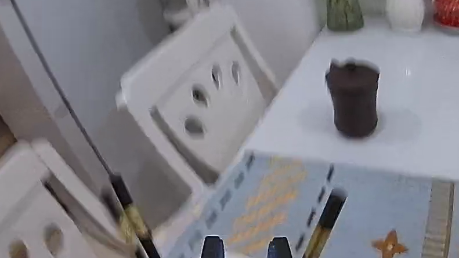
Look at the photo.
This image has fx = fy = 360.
Considering the gripper fingers open to 10 cm, is the dark lidded jar too wide to fit between them?
1: Yes
2: No
Answer:
2
If the robot picked up the dark lidded jar and carried it over to the fridge at pixel x=74, y=8, would it move up or down in the image?
1: down
2: up
Answer:
2
If the robot picked up the fridge at pixel x=74, y=8, which horizontal direction would it need to carry it to reach the dark lidded jar?
1: right
2: left
Answer:
1
